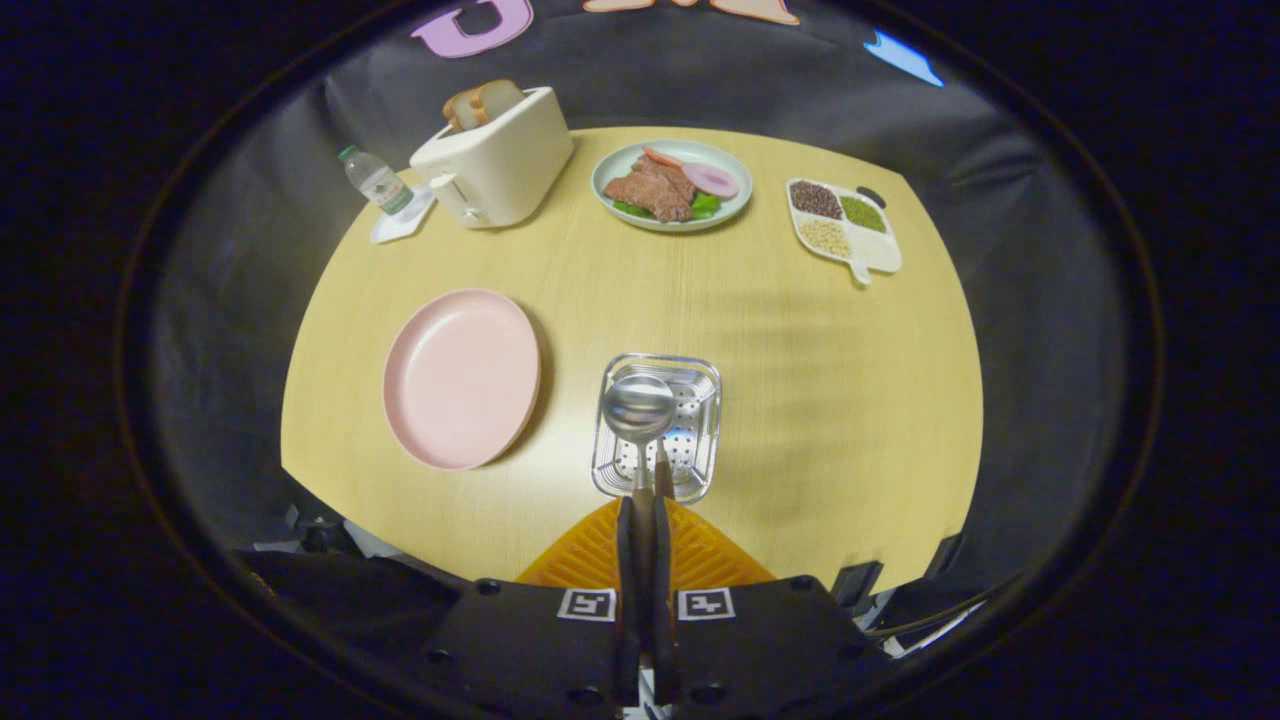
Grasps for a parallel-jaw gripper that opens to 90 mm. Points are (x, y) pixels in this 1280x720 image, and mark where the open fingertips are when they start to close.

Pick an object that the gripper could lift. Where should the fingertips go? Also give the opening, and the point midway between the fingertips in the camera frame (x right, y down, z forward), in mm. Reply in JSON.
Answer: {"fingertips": [[491, 376], [552, 402]], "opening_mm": 76, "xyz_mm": [-125, 17, 306]}

